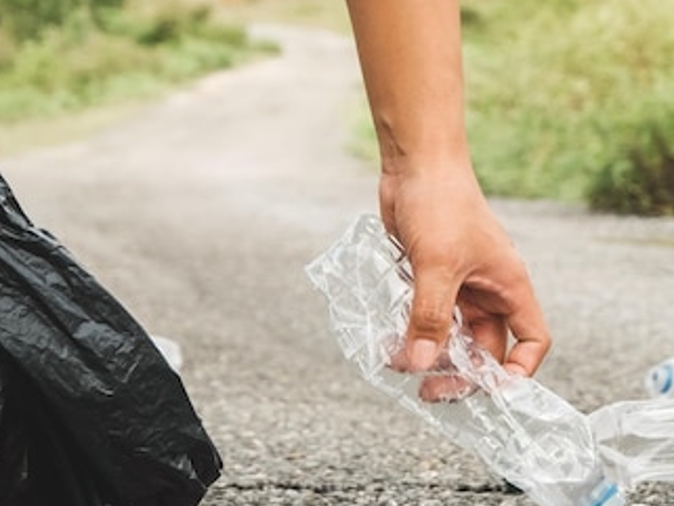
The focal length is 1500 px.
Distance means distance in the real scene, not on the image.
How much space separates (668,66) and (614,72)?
0.63 meters

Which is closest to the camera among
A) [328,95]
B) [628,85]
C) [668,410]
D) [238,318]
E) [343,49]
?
[668,410]

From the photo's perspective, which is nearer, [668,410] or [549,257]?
[668,410]

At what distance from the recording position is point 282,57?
26218 millimetres

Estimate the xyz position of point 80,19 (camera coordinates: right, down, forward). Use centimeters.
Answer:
(-468, -426, 2746)

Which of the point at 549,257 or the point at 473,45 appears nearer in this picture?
the point at 549,257

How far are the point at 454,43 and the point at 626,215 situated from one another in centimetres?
746

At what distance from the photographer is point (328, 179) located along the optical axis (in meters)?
11.4

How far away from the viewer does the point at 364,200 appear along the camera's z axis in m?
9.59

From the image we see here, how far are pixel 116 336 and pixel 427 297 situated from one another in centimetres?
28

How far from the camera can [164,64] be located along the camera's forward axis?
23898mm

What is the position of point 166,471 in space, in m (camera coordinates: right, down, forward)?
(-0.15, 0.19, 1.32)

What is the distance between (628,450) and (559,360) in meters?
1.71

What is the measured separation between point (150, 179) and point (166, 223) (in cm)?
315

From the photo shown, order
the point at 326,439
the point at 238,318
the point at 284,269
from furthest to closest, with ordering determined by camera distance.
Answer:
the point at 284,269 > the point at 238,318 > the point at 326,439

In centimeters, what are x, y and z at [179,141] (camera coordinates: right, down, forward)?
(-159, -113, 1521)

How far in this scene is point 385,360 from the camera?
1.41 metres

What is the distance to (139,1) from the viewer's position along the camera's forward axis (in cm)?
3139

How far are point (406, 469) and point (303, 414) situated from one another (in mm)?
677

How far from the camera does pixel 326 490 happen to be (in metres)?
2.51

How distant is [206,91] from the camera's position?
2120 centimetres

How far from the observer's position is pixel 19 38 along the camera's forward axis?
26.2 m

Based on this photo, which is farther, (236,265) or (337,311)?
(236,265)
